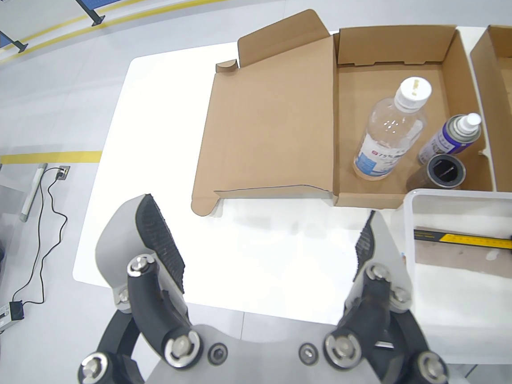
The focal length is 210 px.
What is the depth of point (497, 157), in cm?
32.6
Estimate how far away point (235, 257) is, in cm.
38.7
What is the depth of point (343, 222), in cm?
36.5
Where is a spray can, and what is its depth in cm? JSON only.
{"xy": [460, 130], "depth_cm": 26.4}
